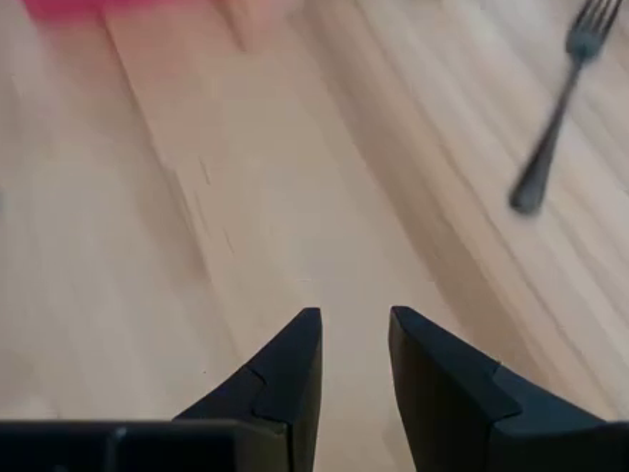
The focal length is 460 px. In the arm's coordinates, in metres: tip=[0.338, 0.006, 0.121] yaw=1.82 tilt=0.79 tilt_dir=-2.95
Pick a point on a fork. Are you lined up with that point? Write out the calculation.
Fork: at (595, 20)
Going straight down, the gripper lands at: (324, 391)
Error right in the image ≈ 0.205 m
Error up in the image ≈ 0.265 m
Image right, in the arm's axes = (cos(yaw), sin(yaw)) = (cos(1.82), sin(1.82)) = (-0.247, 0.969)
Image up, in the arm's axes = (-sin(yaw), cos(yaw)) = (-0.969, -0.247)
Move = error right × image right + error up × image up = 0.205 × (-0.247, 0.969) + 0.265 × (-0.969, -0.247) = (-0.307, 0.133) m
New position = tip + move = (0.338, 0.006) + (-0.307, 0.133) = (0.031, 0.139) m
Distance to move = √((-0.307)² + 0.133²) = 0.335 m
Lined up (within 0.02 m)? 0.335 ≥ 0.02, so no
